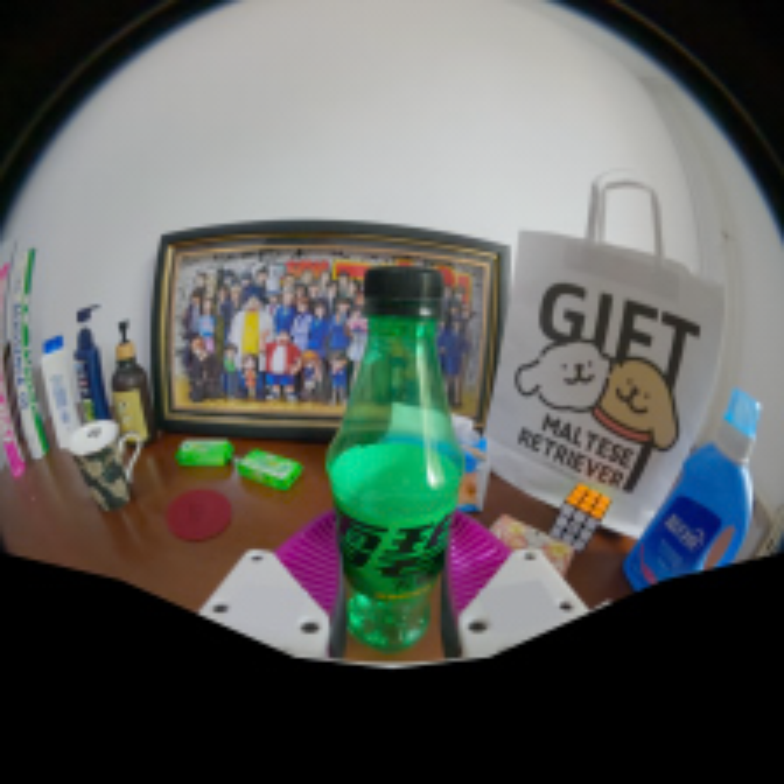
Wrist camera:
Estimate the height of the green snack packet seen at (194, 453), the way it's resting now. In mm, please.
approx. 24 millimetres
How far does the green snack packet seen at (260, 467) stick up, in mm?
approx. 24 millimetres
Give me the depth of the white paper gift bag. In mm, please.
approx. 298 millimetres
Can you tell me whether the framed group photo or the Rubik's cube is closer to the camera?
the Rubik's cube
